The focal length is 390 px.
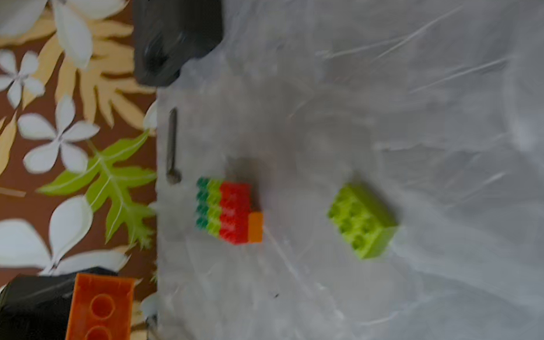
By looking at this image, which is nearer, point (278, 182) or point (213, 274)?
point (278, 182)

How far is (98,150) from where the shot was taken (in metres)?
0.760

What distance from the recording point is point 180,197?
26.22 inches

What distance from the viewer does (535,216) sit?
238mm

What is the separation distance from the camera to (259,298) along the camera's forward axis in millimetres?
466

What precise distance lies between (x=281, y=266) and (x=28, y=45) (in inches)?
24.30

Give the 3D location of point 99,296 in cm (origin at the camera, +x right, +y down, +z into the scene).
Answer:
(-8.4, 5.7, 18.1)

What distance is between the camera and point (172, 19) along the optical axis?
0.508 meters

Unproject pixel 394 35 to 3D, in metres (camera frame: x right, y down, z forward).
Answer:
(0.089, -0.094, 0.308)

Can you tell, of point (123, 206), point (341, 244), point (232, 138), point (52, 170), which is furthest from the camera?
point (123, 206)

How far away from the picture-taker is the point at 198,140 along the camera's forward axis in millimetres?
599

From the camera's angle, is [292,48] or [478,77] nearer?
[478,77]

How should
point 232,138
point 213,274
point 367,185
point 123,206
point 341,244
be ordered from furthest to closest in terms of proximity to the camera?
point 123,206, point 213,274, point 232,138, point 341,244, point 367,185

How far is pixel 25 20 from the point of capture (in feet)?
2.219

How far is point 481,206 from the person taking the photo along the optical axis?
10.25 inches

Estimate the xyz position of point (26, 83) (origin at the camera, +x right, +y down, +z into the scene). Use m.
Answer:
(-0.463, -0.152, 0.681)

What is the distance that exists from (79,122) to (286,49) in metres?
0.513

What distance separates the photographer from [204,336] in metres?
0.594

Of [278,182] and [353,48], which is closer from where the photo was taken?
[353,48]

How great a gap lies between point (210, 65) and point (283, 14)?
174mm

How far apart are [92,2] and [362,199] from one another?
2.280 ft

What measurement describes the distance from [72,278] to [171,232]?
0.493 m

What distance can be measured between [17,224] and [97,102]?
10.46 inches
